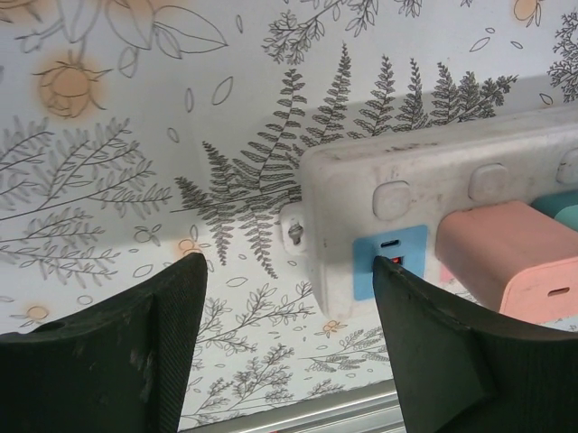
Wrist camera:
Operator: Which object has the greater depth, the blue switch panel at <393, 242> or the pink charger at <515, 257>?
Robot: the blue switch panel
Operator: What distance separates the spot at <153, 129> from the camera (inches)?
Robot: roughly 5.5 inches
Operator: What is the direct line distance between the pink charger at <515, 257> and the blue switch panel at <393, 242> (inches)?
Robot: roughly 1.8 inches
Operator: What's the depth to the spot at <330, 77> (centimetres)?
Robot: roughly 14.3 centimetres
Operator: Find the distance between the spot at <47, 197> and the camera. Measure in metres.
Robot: roughly 0.144 metres
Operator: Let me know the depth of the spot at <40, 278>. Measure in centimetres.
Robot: roughly 16.0 centimetres
